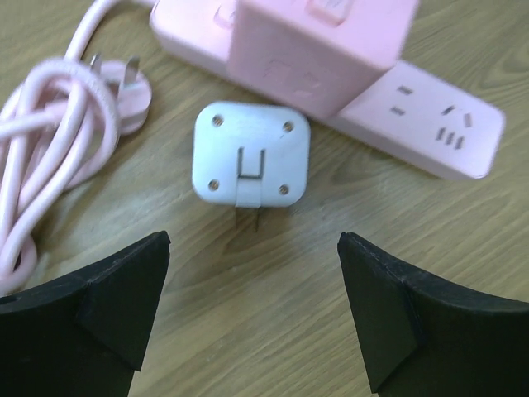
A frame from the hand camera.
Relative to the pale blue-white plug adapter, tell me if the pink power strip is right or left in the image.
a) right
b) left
a
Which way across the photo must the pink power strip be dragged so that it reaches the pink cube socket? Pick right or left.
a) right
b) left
b
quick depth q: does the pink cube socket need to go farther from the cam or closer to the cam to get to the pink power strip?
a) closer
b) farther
b
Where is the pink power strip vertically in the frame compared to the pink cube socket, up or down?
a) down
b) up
a
